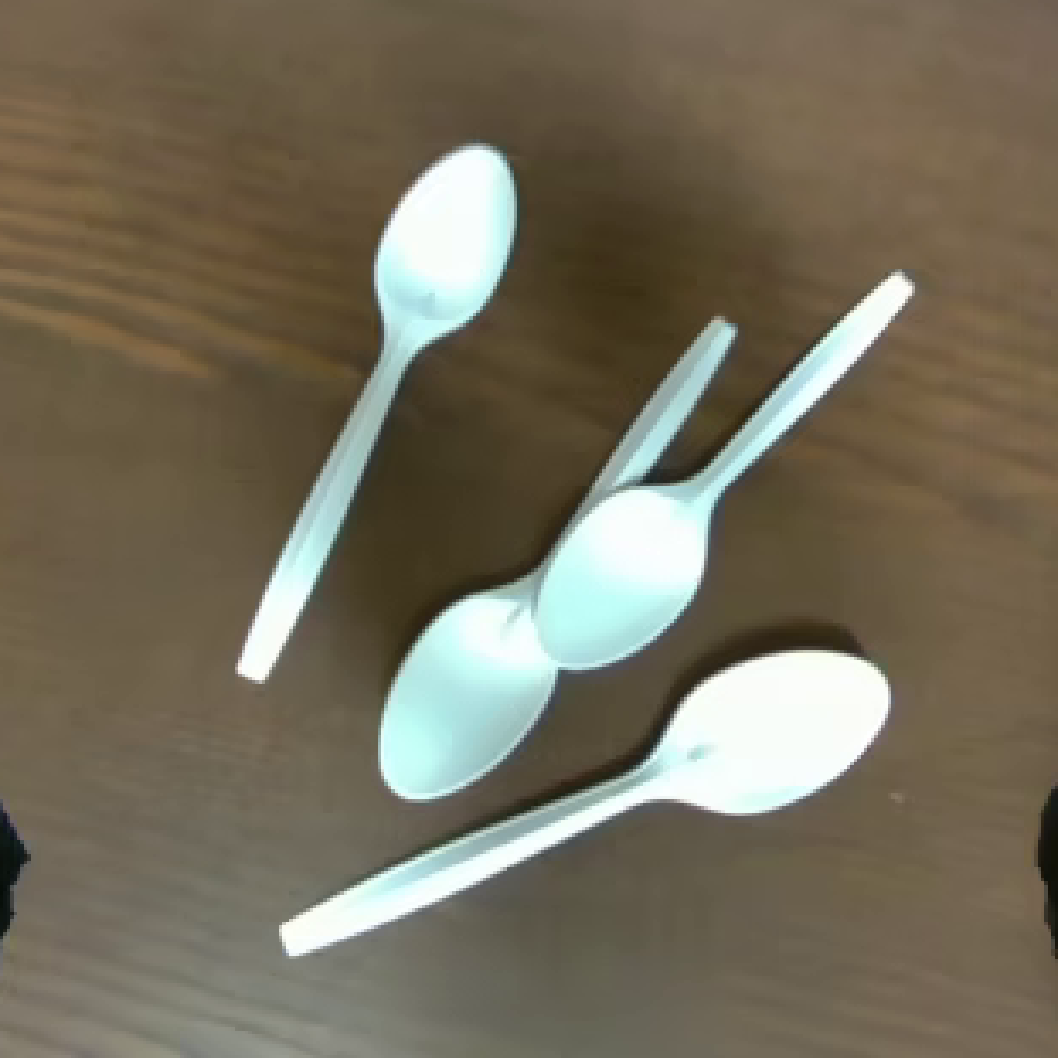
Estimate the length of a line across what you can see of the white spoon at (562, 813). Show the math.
Actual size ≈ 16.8 cm
Endpoints: (284, 925), (887, 684)
Size in the image = √((887 - 284)² + (925 - 684)²) = 649 px
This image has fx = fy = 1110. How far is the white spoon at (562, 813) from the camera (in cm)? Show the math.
Distance from the camera = focal length · actual size / size in the image = 1110 · 16.8 / 649 = 28.7 cm
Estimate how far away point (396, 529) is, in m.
0.311
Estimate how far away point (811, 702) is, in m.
0.291
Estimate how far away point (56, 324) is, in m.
0.322
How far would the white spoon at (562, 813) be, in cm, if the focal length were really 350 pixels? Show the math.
Distance from the camera = focal length · actual size / size in the image = 350 · 16.8 / 649 = 9.1 cm
